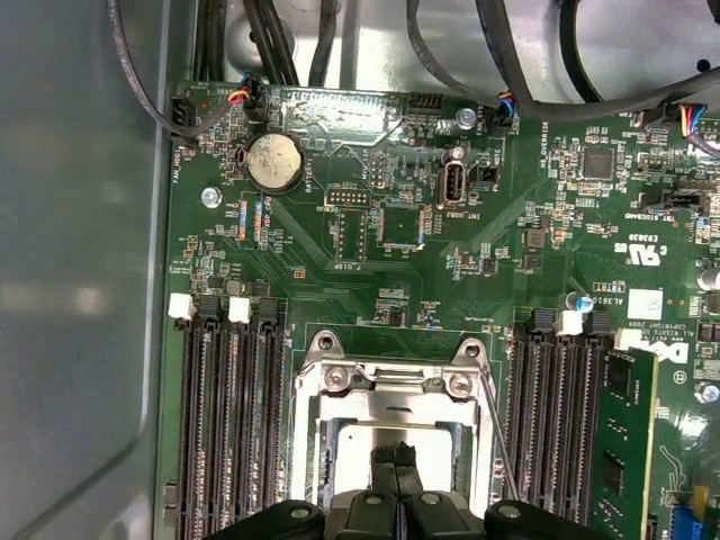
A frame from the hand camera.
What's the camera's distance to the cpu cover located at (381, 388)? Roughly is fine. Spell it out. One hundred sixty-four millimetres
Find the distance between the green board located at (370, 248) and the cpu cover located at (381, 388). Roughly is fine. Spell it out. Fifty-two millimetres
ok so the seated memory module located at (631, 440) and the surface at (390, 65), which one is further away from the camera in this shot The surface at (390, 65)
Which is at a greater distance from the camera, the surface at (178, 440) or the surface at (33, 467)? The surface at (178, 440)
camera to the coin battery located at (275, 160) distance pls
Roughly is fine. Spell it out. One hundred sixty-two millimetres
